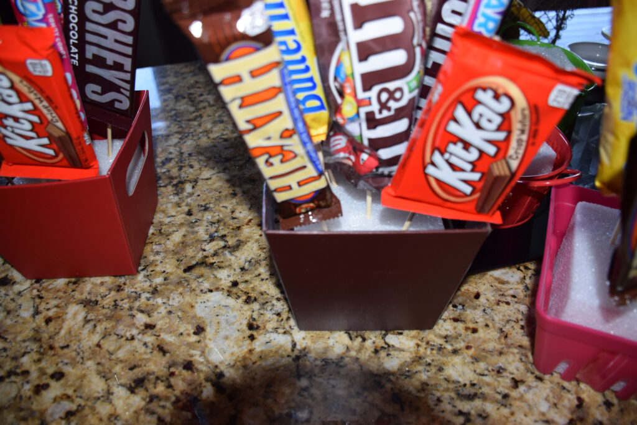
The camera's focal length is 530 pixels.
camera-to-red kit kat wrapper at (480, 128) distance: 28.8 cm
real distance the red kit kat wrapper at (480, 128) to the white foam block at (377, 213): 10.4 cm
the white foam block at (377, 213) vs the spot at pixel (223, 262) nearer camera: the white foam block at (377, 213)
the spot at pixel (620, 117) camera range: 25.3 cm
